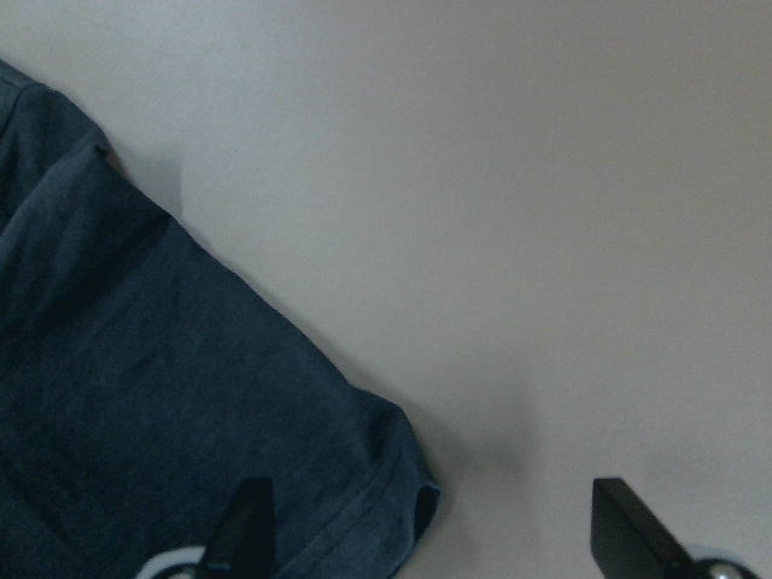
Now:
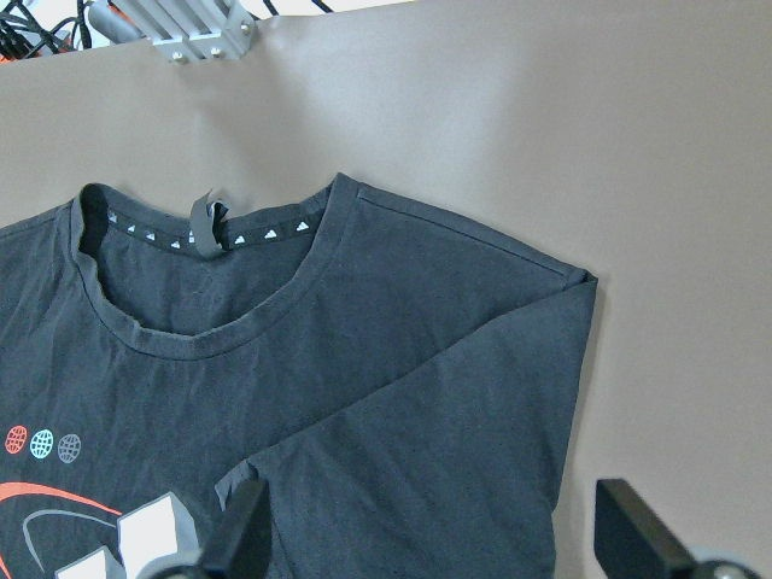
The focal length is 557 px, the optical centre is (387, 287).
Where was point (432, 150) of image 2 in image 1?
out of view
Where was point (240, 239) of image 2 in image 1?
out of view
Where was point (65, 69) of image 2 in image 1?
out of view
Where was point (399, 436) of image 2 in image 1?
out of view
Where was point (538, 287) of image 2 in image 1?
[25, 117]
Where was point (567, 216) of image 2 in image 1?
[87, 47]
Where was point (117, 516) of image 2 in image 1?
out of view
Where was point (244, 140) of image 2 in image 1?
out of view
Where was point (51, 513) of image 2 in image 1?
out of view
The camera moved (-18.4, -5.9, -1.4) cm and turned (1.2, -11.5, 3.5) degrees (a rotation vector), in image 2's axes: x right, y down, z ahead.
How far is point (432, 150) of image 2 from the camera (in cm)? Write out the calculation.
In image 1: out of view, so can't triangulate
Depth ≈ 33.3 cm
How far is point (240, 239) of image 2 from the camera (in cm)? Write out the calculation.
In image 1: out of view, so can't triangulate
Depth ≈ 33.4 cm
